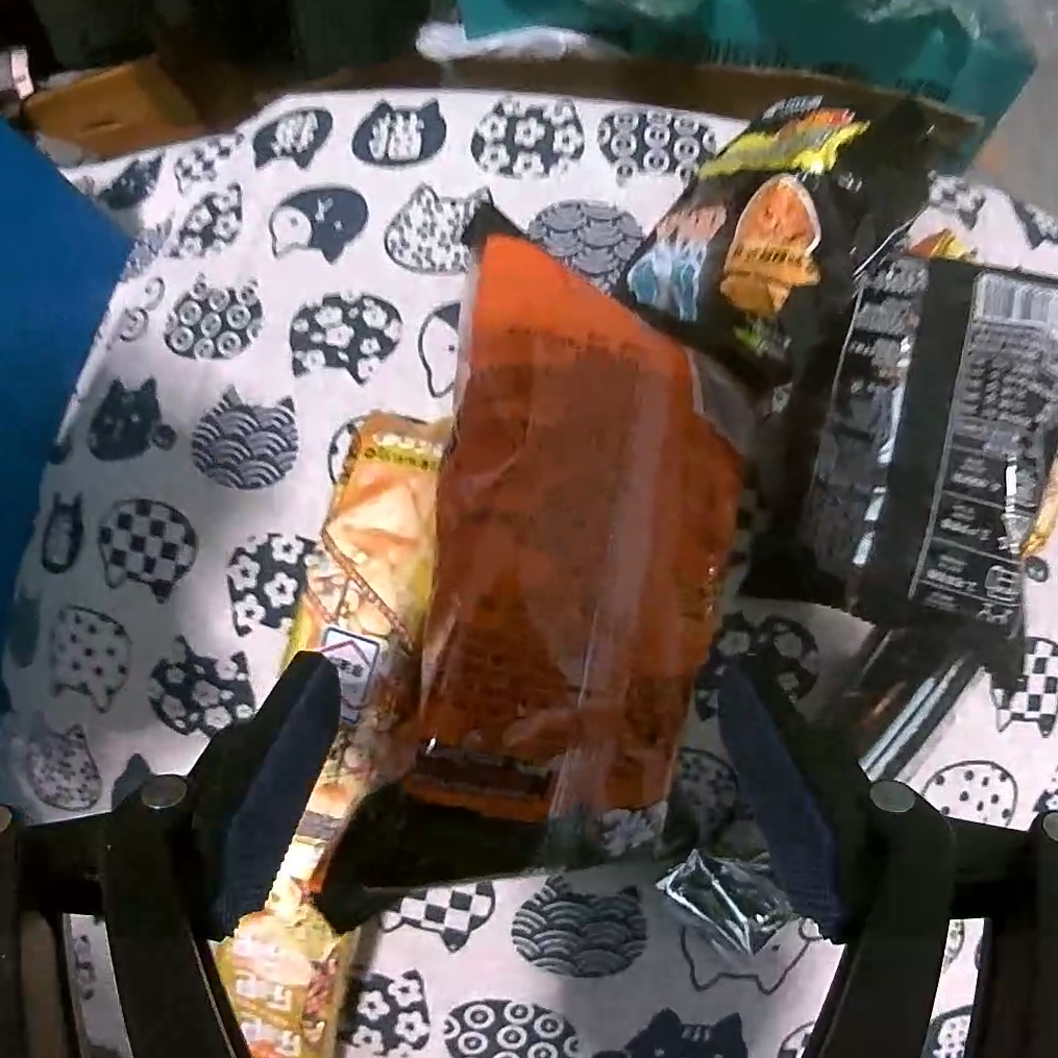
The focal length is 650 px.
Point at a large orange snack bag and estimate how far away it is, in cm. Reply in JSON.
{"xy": [587, 474], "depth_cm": 12.2}
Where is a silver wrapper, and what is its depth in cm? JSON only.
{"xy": [732, 903], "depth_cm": 14.7}
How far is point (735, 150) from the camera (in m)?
0.172
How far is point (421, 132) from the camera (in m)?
0.215
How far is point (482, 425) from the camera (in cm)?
12.8
